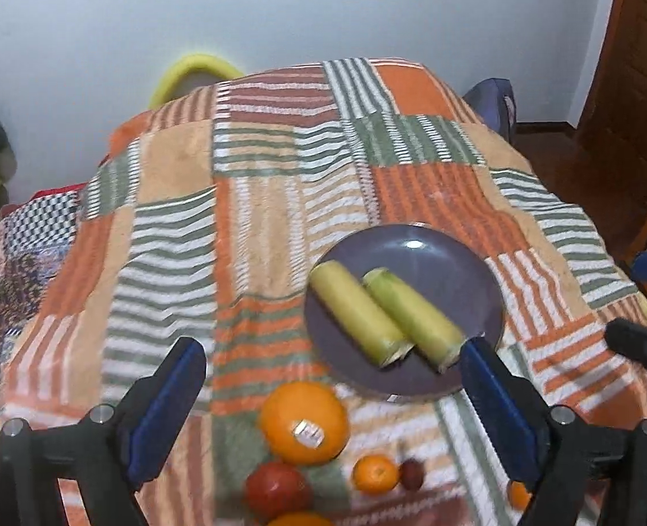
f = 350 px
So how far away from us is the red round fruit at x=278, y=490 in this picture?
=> around 8.2 inches
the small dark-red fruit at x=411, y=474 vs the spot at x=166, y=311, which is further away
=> the spot at x=166, y=311
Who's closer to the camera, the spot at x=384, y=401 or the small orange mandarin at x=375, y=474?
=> the small orange mandarin at x=375, y=474
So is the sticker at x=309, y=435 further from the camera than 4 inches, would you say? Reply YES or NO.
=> YES
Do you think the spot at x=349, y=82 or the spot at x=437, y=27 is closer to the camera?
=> the spot at x=349, y=82
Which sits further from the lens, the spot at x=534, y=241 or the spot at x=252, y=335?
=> the spot at x=534, y=241
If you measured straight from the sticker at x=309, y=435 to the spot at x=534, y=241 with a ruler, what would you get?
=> around 13.7 inches
